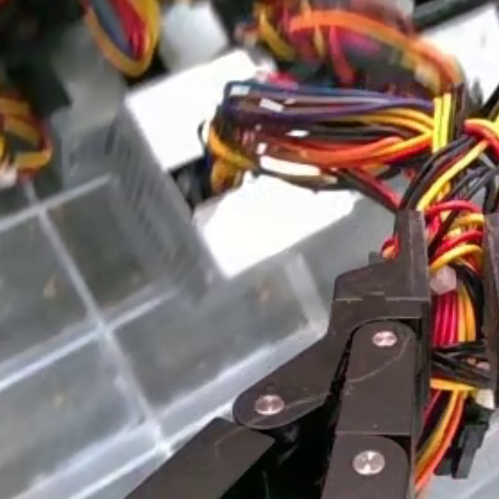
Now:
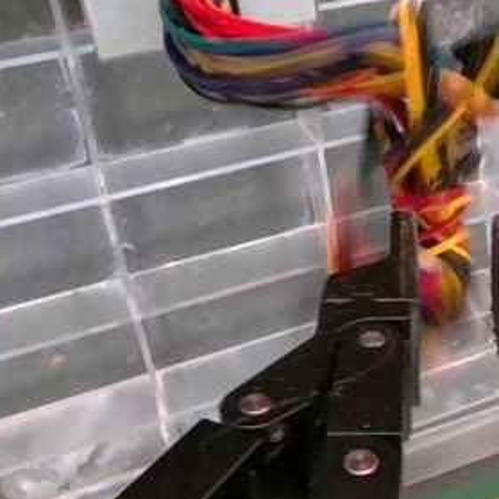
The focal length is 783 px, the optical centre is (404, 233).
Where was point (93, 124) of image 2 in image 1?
[138, 383]
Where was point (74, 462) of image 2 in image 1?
out of view
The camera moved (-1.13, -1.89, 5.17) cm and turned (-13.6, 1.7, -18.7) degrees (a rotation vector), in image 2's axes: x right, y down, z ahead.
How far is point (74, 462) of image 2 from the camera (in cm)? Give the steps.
Same point in image 1: out of view, so can't triangulate
Depth: about 52.1 cm
